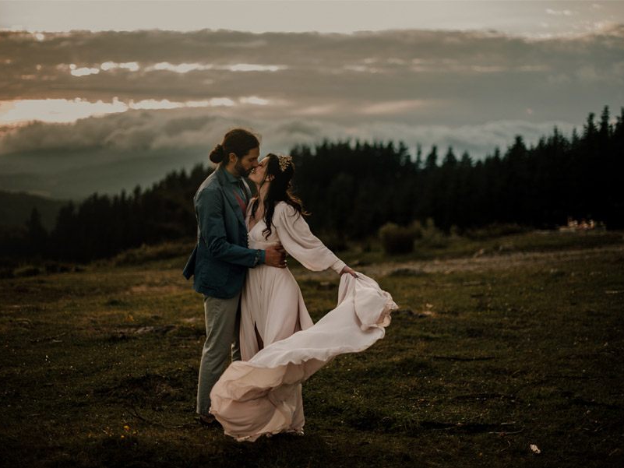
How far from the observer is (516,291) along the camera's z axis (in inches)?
606

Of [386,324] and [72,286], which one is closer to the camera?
[386,324]

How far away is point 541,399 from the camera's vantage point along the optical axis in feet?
26.7

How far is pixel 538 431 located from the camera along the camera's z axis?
7.12 m

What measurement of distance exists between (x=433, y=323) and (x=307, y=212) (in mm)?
6768

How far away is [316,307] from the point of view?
14022mm

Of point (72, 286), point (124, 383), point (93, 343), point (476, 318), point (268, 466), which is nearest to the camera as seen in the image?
point (268, 466)

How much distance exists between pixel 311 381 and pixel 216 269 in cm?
309

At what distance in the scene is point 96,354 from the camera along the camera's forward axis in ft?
33.0

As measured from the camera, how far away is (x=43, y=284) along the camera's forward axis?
18.2 meters

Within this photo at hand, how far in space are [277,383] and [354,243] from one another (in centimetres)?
2542

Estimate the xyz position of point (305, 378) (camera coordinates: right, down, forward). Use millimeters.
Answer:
(-59, 1358, 6039)

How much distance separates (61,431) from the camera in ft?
21.6

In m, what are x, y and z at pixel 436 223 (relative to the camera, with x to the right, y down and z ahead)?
(11.90, -0.97, 61.86)

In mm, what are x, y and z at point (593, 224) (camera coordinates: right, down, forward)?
(14506, -482, 33603)

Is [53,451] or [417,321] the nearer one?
[53,451]

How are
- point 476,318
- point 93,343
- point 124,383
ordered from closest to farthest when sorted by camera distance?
point 124,383 → point 93,343 → point 476,318

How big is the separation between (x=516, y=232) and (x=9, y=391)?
1011 inches

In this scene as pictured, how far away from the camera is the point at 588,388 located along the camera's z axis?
846 centimetres

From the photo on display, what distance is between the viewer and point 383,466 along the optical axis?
604 cm

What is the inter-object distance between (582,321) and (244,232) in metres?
8.12

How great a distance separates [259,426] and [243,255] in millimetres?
1628

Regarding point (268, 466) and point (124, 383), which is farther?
point (124, 383)
